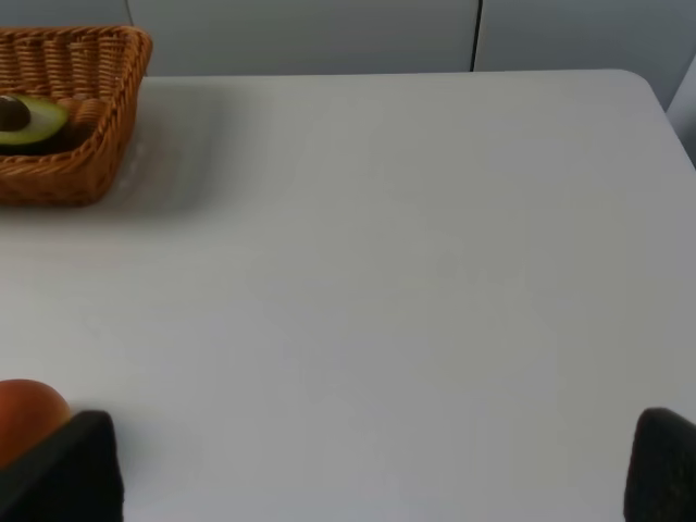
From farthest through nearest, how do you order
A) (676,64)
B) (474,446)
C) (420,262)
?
(676,64), (420,262), (474,446)

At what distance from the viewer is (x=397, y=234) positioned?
519mm

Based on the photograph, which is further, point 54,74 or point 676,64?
point 676,64

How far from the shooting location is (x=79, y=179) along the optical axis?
0.50 meters

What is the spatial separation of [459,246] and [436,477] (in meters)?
0.19

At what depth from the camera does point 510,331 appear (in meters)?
0.46

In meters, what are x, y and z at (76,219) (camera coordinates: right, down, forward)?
(-0.217, -0.035, 0.529)

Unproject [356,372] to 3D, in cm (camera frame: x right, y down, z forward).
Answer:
(0.4, 7.2, 43.7)

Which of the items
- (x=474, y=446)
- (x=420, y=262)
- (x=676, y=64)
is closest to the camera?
(x=474, y=446)

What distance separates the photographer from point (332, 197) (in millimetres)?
547

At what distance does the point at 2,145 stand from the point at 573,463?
1.562 ft

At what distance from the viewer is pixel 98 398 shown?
424 mm

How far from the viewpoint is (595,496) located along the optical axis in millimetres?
383

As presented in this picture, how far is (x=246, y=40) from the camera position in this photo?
732 millimetres

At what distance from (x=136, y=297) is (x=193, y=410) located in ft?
0.35

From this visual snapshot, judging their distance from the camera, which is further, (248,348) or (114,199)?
(114,199)

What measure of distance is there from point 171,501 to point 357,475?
107 millimetres

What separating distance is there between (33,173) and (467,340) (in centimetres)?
32.9

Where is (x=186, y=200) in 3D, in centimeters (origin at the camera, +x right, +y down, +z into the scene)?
(-13.4, -5.1, 54.3)

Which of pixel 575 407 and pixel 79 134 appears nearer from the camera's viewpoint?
pixel 575 407

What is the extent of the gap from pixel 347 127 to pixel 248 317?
0.23 m

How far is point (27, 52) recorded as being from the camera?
23.73 inches

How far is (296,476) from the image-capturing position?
390mm
